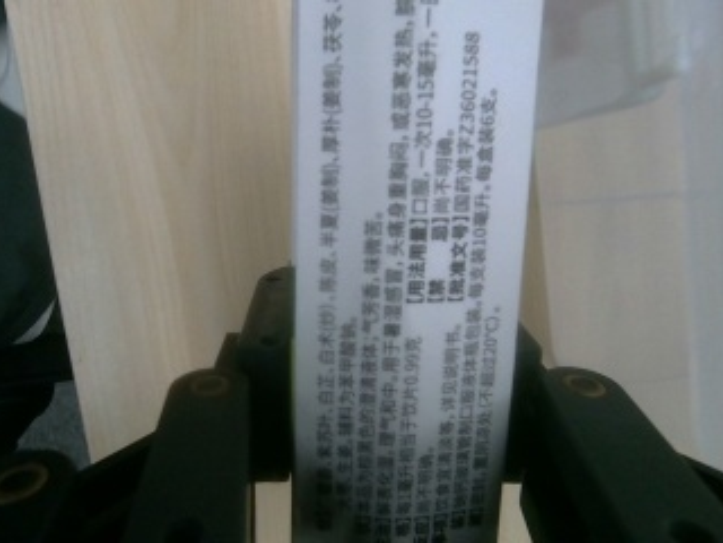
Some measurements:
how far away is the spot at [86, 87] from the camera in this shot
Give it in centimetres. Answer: 19.5 centimetres
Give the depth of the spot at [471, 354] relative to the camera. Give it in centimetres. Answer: 6.8 centimetres
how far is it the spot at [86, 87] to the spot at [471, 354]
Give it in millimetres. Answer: 202 millimetres
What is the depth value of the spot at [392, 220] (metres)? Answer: 0.062 metres
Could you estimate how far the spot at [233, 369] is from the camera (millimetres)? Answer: 75 millimetres
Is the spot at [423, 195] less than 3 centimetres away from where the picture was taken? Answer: no
